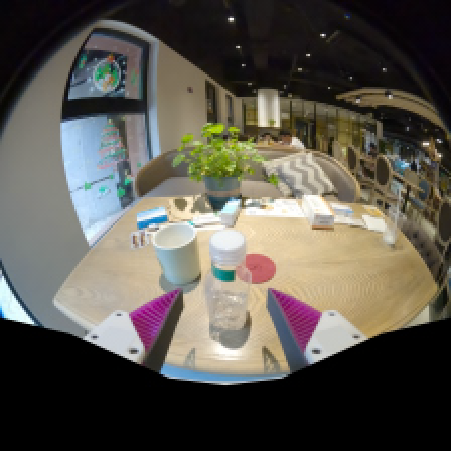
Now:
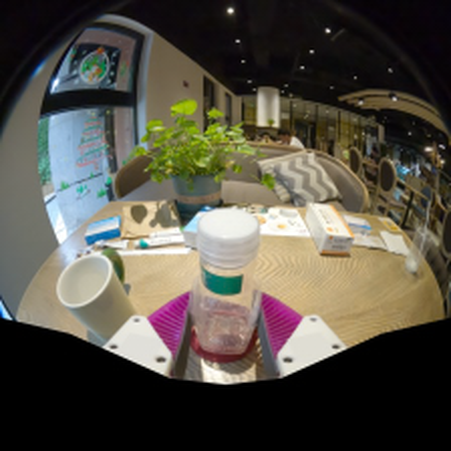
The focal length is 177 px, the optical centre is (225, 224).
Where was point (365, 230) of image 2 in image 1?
[348, 213]
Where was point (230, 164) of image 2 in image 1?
[246, 168]
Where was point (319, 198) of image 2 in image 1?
[316, 193]
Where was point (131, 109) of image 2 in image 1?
[143, 115]
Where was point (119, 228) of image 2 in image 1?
[167, 215]
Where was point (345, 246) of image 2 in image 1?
[328, 222]
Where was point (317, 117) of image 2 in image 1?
[315, 116]
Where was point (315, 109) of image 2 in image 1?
[313, 108]
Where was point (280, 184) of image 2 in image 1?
[283, 181]
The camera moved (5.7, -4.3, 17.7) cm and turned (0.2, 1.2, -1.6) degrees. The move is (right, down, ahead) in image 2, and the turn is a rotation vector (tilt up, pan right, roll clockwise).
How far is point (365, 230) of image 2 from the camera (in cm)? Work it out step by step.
Match in image 1: (348, 213)
Lens distortion: too large to triangulate
Depth ~ 38.6 cm
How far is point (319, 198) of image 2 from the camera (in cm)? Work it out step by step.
Match in image 1: (316, 193)
Lens distortion: too large to triangulate
Depth ~ 105.3 cm
